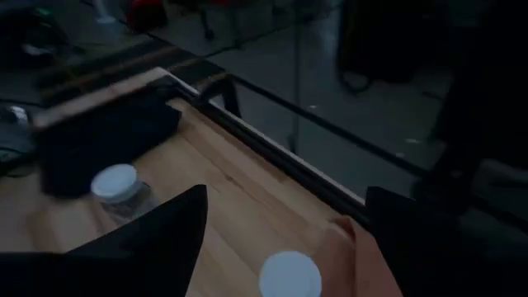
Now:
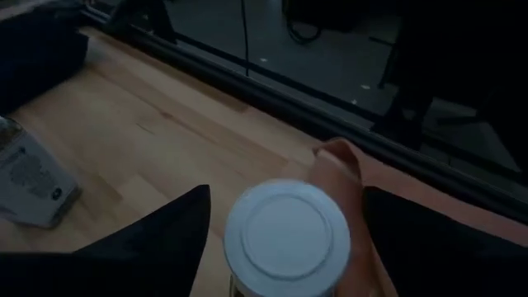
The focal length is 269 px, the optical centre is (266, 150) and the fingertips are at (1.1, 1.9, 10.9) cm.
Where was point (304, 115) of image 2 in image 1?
[327, 191]
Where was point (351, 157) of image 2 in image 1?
[352, 231]
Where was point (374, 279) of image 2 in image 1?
out of view
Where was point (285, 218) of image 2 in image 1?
[290, 272]
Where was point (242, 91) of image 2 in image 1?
[283, 166]
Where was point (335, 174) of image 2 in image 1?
[338, 242]
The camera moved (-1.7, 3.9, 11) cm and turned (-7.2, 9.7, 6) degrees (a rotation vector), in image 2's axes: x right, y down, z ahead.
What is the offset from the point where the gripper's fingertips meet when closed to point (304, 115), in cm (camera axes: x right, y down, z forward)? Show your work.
In image 1: (327, 191)
Lens distortion: small
With the camera's turn undone = (327, 191) rotated by (7.2, -9.7, -6) degrees = (282, 152)
Shift in y = 152 - 115 = 37 px
Pixels from centre = 152 - 150 = 2 px
Depth = (focal length * move down - pixels from centre * move ahead) / shift = (269 * 3.9 - 2 * 11) / 37 = (1049.1 - 22) / 37 = 1027.1 / 37 = 27.8 cm
Right of the camera = (x - centre x) * depth / focal length = (304 - 266) * 27.8 / 269 = 3.9 cm
Down from the camera = (y - centre y) * depth / focal length = (115 - 150) * 27.8 / 269 = -3.6 cm
Offset = (right, down, depth) - fingertips = (3.9, -3.6, 27.8) - (1.1, 1.9, 10.9) = (2.8, -5.5, 16.9) cm
Between the fingers? no
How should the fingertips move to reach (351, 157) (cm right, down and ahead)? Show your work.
In image 1: (352, 231)
Lens distortion: small
With the camera's turn undone = (352, 231) rotated by (7.2, -9.7, -6) degrees = (308, 186)
Shift in x = 308 - 351 = -43 px
Pixels from centre = 308 - 266 = 42 px
Depth = (focal length * move right - pixels from centre * move ahead) / shift = (269 * (-1.7) - 42 * 11) / (-43) = (-457.3 - 462) / (-43) = -919.3 / (-43) = 21.4 cm
Right of the camera = (x - centre x) * depth / focal length = (351 - 266) * 21.4 / 269 = 6.8 cm
Down from the camera = (y - centre y) * depth / focal length = (157 - 150) * 21.4 / 269 = 0.6 cm
Offset = (right, down, depth) - fingertips = (6.8, 0.6, 21.4) - (1.1, 1.9, 10.9) = (5.7, -1.3, 10.5) cm
Between the fingers? no
